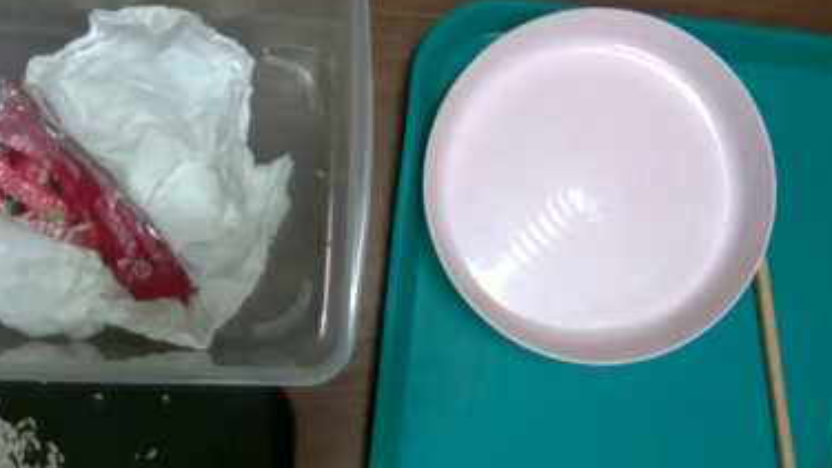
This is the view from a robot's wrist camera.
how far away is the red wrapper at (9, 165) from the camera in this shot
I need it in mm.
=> 345
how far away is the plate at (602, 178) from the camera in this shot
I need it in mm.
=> 392
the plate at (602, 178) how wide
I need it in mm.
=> 187
